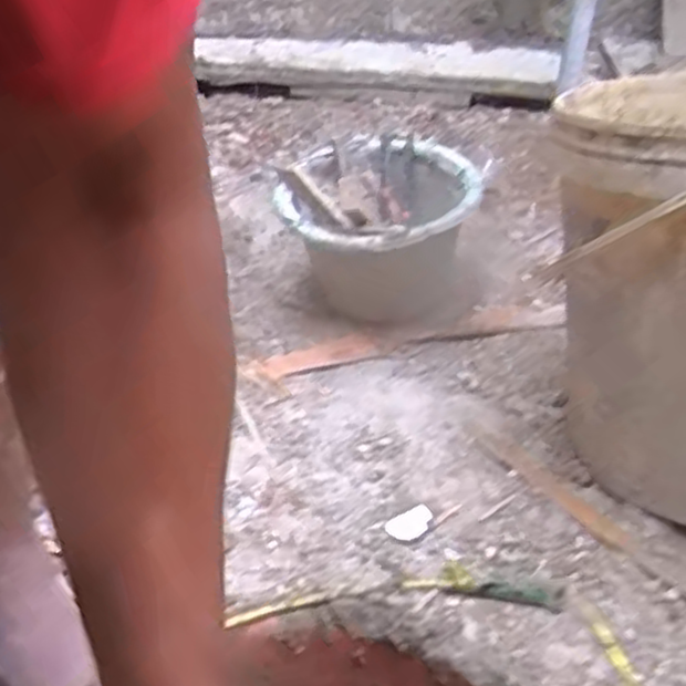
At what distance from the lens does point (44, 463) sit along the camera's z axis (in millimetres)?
337

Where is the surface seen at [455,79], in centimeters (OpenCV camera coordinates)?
(24.2, -57.4, 173.2)

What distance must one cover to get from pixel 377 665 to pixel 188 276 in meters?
0.281

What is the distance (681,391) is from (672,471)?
82mm

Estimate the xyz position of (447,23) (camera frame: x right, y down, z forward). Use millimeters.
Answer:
(248, -762, 1892)

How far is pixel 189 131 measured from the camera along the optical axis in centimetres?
29.3

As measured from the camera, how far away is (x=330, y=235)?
3.058 ft

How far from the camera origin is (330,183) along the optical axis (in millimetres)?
1037

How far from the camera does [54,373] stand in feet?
1.018

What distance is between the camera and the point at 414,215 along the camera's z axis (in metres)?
1.049

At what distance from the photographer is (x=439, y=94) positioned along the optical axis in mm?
1687

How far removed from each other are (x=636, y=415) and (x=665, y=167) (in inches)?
9.31

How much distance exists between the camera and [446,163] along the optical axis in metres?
1.047

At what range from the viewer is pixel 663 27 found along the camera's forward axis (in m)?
1.809

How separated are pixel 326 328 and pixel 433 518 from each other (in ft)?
1.091

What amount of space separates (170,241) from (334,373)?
677mm

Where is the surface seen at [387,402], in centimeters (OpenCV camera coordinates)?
(5.0, 6.4, 92.8)

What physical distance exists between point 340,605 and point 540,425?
49.4 cm
